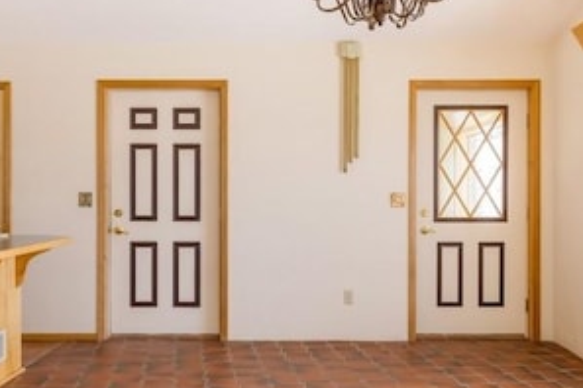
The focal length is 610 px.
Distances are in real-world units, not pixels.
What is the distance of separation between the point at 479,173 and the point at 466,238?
1.71ft

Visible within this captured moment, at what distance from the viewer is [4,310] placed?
12.3ft

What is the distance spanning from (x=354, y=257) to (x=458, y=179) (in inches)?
40.7

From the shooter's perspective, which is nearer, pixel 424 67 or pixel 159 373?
pixel 159 373

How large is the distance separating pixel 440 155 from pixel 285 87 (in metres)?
1.33

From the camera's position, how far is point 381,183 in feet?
15.5

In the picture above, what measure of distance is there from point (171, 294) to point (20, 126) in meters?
1.73

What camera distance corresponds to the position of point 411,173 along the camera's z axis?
471cm

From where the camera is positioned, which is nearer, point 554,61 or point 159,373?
point 159,373

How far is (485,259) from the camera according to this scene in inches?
189

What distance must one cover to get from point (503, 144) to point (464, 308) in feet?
4.38

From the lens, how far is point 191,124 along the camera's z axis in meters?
4.83

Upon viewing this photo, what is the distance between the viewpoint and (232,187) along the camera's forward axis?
15.4ft

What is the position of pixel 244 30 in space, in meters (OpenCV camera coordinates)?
(-0.35, -1.21, 4.57)

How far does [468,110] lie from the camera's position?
4.83 metres

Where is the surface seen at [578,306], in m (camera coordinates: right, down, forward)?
(2.04, 0.80, 4.33)

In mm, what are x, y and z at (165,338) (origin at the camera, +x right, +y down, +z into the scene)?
(-982, 1133, 4809)

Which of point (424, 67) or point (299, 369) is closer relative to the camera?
point (299, 369)

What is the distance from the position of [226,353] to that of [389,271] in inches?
54.3

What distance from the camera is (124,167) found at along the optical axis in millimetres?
4835

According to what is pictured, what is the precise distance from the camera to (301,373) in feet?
12.8
